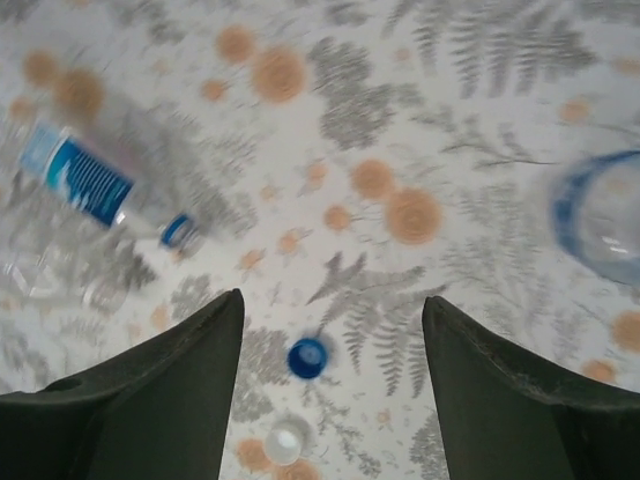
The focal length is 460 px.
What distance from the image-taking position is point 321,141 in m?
0.345

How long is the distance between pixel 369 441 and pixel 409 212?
186 mm

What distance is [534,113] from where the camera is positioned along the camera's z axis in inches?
12.24

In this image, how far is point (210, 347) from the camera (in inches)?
4.38

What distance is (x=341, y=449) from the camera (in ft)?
1.202

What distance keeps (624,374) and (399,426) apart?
0.555 ft

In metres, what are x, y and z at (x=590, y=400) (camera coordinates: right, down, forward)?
(0.039, 0.023, 0.063)

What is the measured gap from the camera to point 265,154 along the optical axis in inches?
13.98

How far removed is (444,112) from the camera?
1.062ft

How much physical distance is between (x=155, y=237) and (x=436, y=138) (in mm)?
239

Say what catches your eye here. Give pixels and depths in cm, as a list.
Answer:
- white cap (284,438): 36.8 cm

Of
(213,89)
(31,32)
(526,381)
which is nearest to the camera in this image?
(526,381)

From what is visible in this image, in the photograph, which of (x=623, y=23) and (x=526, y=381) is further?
(x=623, y=23)

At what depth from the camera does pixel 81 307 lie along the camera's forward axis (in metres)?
0.405

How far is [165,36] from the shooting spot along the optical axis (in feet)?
1.191

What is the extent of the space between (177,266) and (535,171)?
0.942ft

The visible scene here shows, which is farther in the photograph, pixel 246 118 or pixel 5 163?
pixel 5 163

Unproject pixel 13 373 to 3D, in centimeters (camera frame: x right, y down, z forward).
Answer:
(-28.4, 12.3, 42.8)
